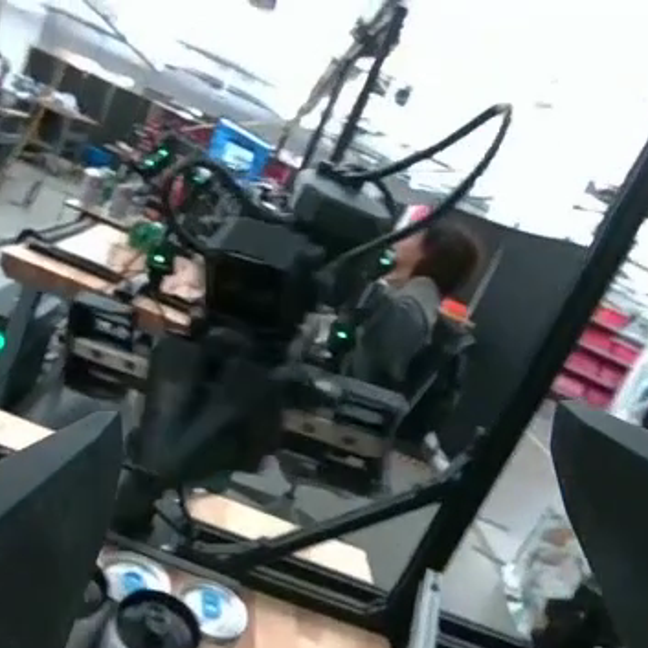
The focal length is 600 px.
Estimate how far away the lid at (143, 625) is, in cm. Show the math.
Actual size ≈ 5.1 cm
Endpoints: (114, 625), (197, 625)
Size in the image = 197 − 114 = 83 px
Distance from the camera = focal length × actual size / size in the image = 600 × 5.1 / 83 = 36.9 cm
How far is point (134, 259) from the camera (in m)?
2.12
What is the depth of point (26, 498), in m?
0.07
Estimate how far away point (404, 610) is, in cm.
76.3
